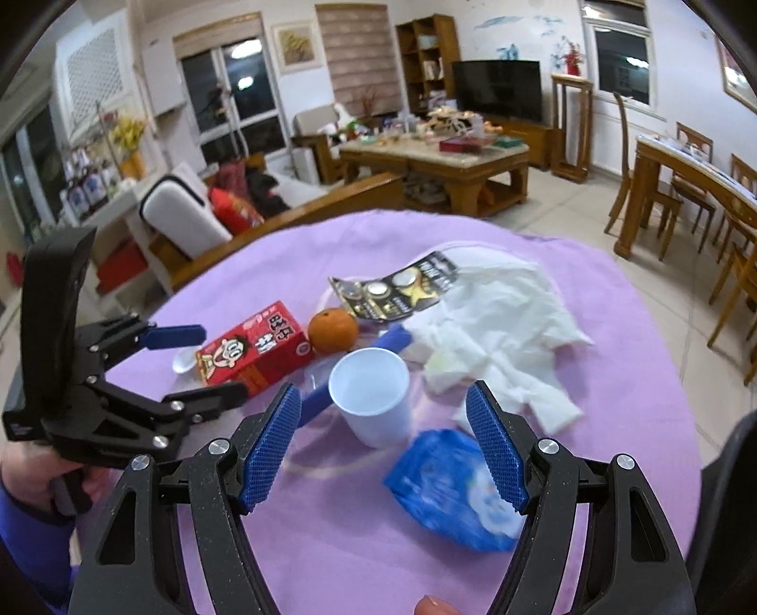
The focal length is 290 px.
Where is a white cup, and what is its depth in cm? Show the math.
Location: (369, 385)
Opposite edges: (332, 399), (406, 396)
Span in the image = √((406 - 332)² + (399 - 396)²) = 74 px
Real span ≈ 3.7 cm
Depth = focal length × real span / span in the image = 290 × 3.7 / 74 = 14.5 cm
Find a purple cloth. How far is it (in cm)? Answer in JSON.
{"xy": [335, 545], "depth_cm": 12.3}
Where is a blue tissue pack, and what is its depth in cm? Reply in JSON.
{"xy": [440, 481], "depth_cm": 13.0}
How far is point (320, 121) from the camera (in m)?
2.778
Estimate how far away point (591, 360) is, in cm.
17.3
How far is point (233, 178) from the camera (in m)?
1.146
